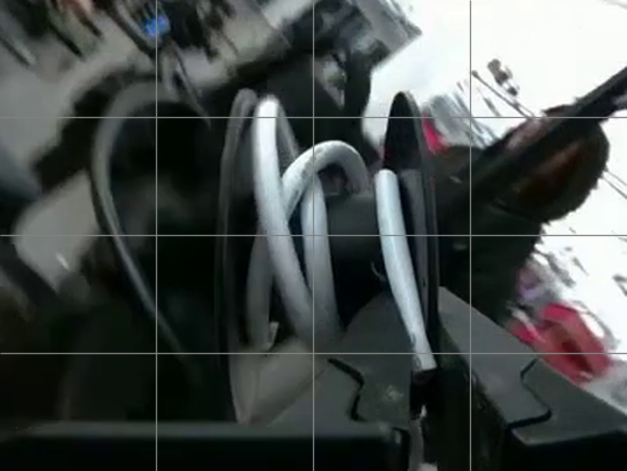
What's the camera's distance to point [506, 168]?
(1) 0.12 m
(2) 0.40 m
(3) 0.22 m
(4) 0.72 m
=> 4
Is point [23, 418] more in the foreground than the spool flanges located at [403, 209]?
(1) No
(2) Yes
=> 1
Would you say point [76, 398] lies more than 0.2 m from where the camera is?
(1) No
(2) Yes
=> 1
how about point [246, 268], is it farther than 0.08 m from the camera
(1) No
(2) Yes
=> 2
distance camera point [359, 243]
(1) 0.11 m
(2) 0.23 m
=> 1
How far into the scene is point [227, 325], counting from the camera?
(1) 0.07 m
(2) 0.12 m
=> 2
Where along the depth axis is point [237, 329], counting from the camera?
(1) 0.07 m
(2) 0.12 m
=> 2
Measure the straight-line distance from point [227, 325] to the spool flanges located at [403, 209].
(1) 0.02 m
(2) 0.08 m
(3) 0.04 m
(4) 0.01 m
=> 3
